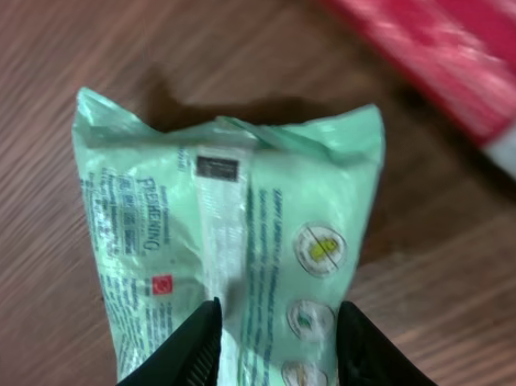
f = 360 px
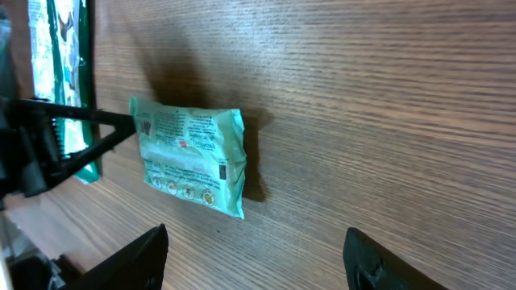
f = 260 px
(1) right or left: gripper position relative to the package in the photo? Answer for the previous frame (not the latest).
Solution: left
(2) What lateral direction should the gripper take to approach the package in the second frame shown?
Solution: left
